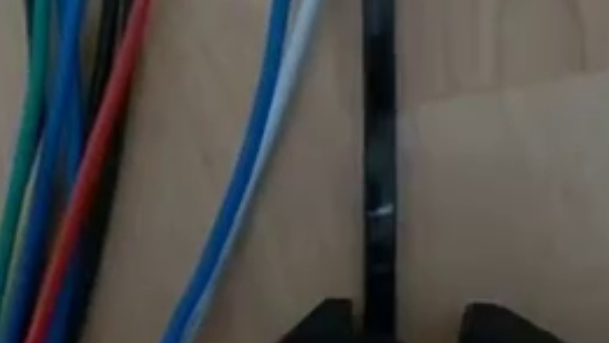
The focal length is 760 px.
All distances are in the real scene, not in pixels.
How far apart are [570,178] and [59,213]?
0.073 m

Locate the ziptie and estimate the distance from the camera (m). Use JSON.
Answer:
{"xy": [376, 78], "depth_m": 0.105}

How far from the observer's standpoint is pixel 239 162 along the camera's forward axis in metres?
0.107

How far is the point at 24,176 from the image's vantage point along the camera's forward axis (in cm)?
11.2

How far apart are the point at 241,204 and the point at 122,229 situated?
0.018 meters

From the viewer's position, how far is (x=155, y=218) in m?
0.110

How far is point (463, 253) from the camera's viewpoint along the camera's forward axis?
0.102m

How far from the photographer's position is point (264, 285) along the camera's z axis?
0.350 ft

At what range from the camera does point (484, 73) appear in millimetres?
104

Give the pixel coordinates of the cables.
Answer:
(101,124)

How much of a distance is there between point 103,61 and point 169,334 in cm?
4.0

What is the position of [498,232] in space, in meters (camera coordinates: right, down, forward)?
(0.027, 0.008, 0.102)

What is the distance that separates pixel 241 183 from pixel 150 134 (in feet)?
0.052

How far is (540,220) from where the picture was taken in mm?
101

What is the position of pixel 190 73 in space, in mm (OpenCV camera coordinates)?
(-16, -14, 111)

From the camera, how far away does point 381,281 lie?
0.103m
